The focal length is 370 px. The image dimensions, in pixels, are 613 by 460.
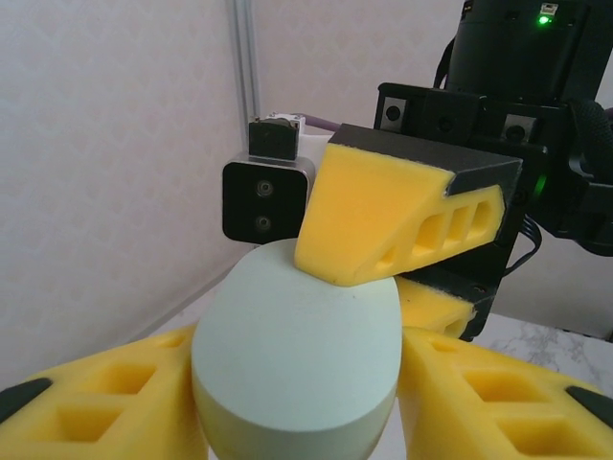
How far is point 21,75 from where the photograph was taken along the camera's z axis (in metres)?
0.44

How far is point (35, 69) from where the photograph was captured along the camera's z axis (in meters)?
0.45

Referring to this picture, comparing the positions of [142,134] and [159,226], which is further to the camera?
[159,226]

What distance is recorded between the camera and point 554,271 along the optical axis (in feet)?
2.14

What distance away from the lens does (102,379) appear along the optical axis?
0.207 ft

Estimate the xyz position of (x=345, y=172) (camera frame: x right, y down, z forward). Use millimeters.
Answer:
(10, -14, 92)

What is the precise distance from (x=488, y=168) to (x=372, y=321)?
5.0cm

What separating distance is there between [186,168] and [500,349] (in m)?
0.62

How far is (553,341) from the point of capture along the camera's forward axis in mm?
591

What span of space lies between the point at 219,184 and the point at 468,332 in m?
0.71

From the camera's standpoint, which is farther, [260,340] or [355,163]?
[355,163]

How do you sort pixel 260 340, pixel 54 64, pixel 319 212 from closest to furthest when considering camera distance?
pixel 260 340 < pixel 319 212 < pixel 54 64

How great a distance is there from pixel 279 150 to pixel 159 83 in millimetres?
528

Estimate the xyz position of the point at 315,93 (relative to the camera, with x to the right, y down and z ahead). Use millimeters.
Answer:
(22, -270, 741)

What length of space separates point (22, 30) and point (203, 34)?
0.31 m

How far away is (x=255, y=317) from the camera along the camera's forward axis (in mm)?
69

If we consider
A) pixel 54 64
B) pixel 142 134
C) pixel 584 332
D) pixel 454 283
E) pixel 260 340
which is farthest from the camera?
pixel 584 332

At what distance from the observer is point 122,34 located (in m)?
0.54

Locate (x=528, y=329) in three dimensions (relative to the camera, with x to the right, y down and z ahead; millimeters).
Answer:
(374, 167, 619)

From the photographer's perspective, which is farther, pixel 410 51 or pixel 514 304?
pixel 514 304

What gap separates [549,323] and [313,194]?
0.77 metres

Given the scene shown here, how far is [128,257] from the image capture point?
62.3cm

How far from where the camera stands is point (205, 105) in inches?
27.96
